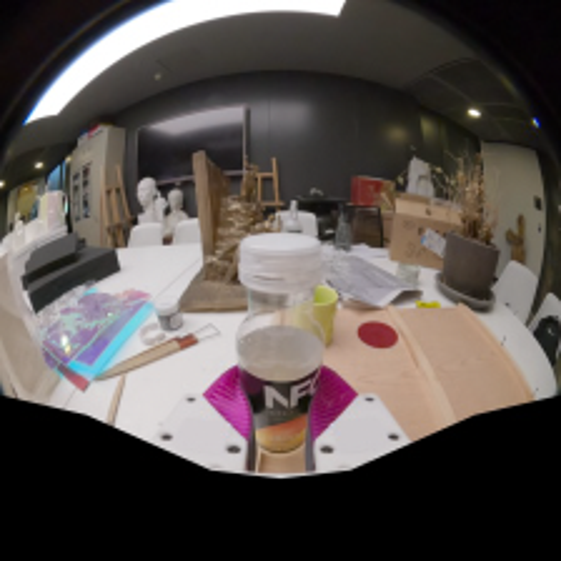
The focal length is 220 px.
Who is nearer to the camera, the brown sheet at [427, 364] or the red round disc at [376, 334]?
The brown sheet sits closer.
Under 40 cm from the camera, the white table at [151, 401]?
Yep
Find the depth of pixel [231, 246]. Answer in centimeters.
Maybe 58.9 cm.
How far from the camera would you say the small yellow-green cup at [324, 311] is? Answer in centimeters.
About 35.4 cm from the camera.
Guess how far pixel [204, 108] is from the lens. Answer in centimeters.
Roughly 191.1 cm.
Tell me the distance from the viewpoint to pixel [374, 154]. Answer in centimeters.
214.2 cm from the camera.
